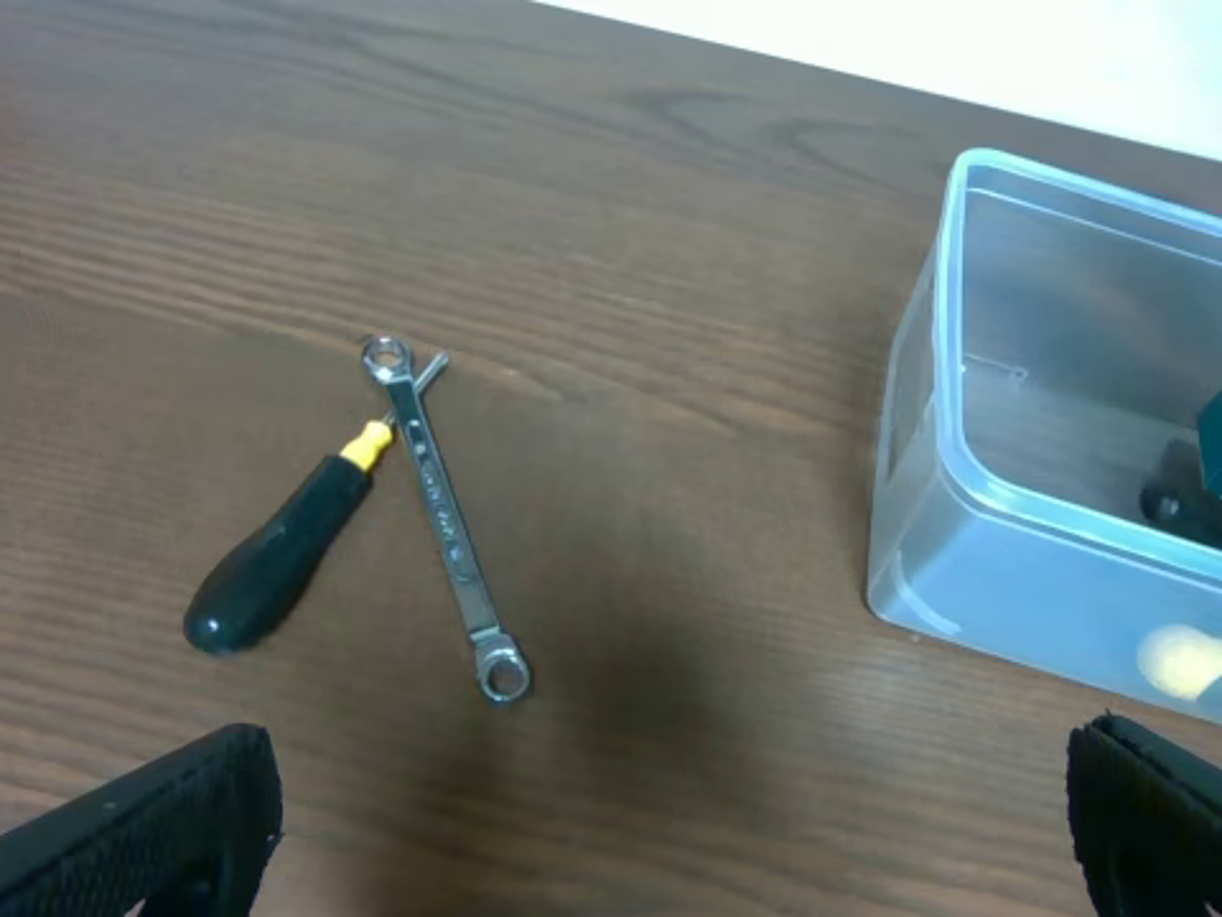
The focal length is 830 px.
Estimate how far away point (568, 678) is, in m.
0.275
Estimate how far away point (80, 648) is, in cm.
25.3
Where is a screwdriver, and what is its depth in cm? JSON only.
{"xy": [250, 589], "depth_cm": 25.8}
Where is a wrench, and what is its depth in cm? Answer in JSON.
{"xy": [385, 355], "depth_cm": 34.6}
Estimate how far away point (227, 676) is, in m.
0.256
